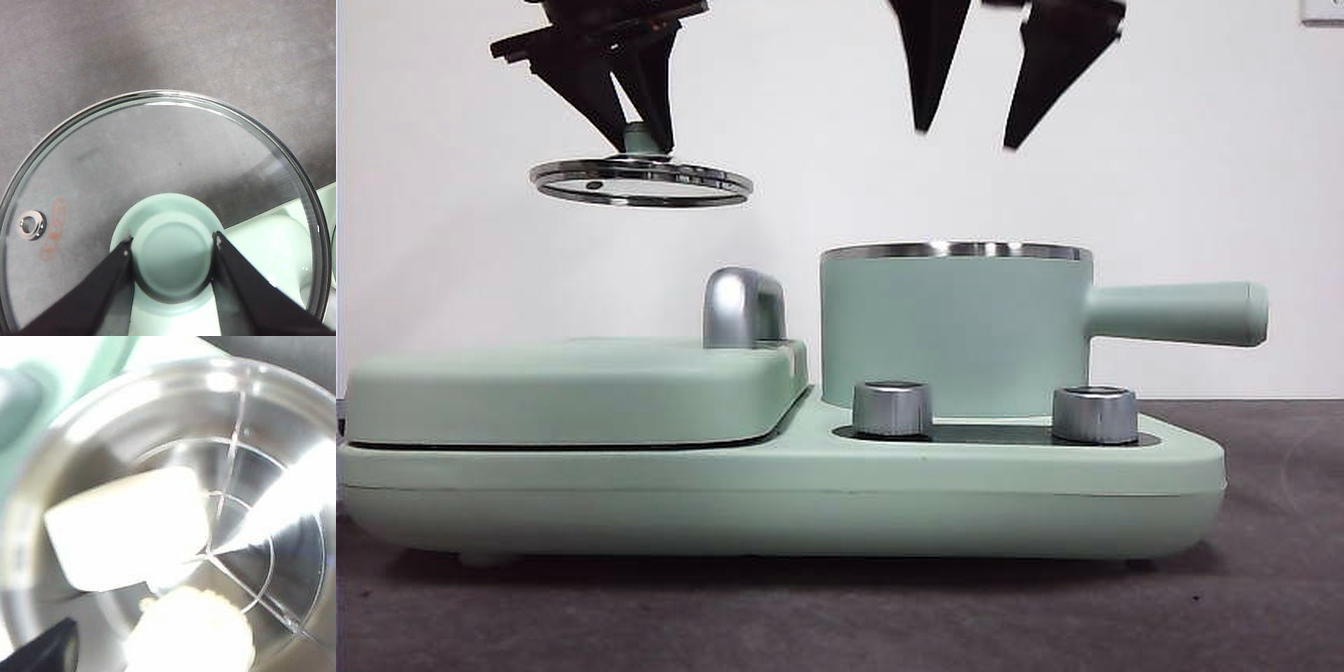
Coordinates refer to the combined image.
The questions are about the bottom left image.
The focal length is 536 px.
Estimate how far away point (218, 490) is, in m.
0.24
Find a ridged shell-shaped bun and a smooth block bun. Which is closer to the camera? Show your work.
Ridged shell-shaped bun: pixel (186, 654), depth ≈ 21.7 cm
Smooth block bun: pixel (128, 527), depth ≈ 19.7 cm
Depths: 19.7 < 21.7
Answer: smooth block bun
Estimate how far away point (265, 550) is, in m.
0.25
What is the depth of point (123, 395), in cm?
19.4
